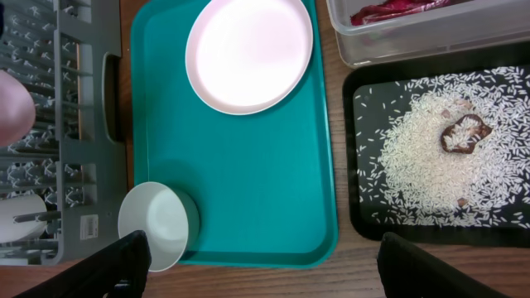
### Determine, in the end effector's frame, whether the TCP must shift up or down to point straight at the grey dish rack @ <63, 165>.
Shift down.

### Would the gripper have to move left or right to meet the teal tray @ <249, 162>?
Pretty sure it's left.

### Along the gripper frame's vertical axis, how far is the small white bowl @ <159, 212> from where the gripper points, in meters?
Move 0.190 m down.

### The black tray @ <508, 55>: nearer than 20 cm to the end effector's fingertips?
no

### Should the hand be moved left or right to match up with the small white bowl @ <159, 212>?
The answer is left.

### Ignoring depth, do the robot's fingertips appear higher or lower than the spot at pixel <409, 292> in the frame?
The robot's fingertips are higher in the frame.

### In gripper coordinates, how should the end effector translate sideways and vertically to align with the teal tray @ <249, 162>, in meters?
The alignment correction needed for the teal tray @ <249, 162> in the tool frame is 0.020 m to the left and 0.101 m down.

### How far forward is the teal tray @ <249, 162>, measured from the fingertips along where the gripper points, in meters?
I'd say 0.257 m.

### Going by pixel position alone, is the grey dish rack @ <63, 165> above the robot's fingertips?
Yes.

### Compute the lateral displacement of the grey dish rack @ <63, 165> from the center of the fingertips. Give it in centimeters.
Maybe 26.8 cm to the left.

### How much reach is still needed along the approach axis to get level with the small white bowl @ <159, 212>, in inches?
Close to 10.2 in.

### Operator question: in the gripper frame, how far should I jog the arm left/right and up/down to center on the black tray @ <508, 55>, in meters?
Move the gripper 0.251 m to the right and 0.044 m up.

